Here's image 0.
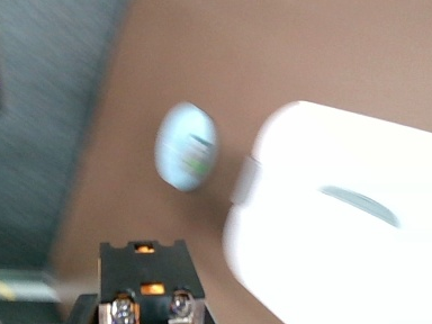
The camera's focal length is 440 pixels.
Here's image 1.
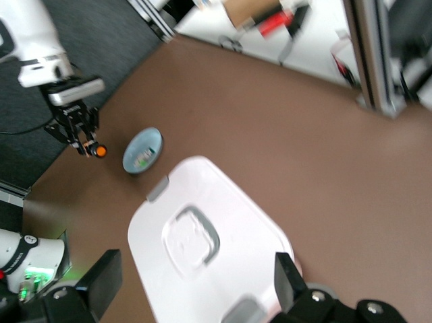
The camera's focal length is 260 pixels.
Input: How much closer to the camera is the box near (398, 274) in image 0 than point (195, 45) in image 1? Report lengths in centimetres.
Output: 77.8 cm
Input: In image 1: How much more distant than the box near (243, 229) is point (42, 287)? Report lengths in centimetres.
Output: Approx. 45.3 cm
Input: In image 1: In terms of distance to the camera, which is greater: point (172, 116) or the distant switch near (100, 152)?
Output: Point (172, 116)
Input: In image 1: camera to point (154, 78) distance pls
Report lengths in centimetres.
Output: Approx. 123.9 cm
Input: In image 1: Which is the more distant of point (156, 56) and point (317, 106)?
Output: Point (156, 56)
